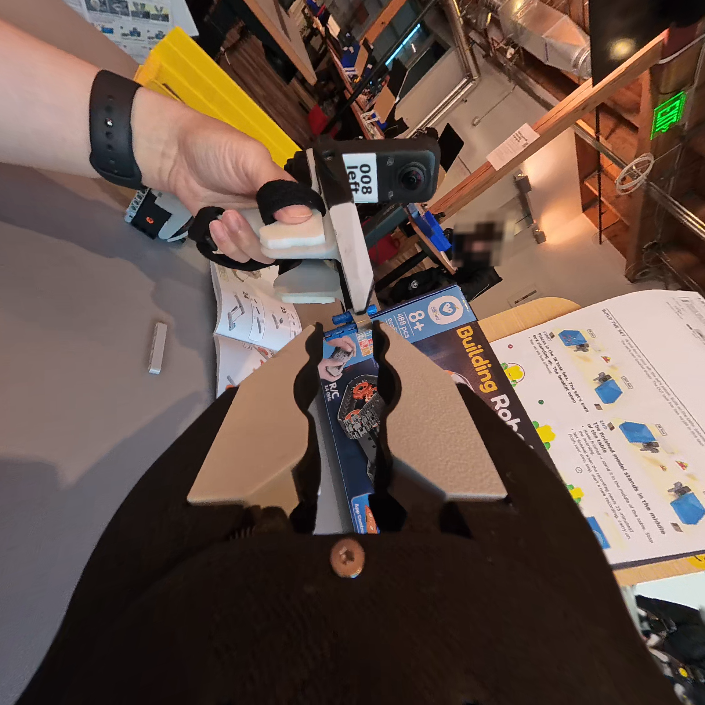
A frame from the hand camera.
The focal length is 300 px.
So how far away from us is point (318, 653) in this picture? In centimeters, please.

4.0

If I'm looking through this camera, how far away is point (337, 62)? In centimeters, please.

355.2

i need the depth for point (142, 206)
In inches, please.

12.1

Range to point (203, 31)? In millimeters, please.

1224

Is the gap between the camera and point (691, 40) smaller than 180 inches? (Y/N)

Y.

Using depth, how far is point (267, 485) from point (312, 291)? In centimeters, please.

14.3

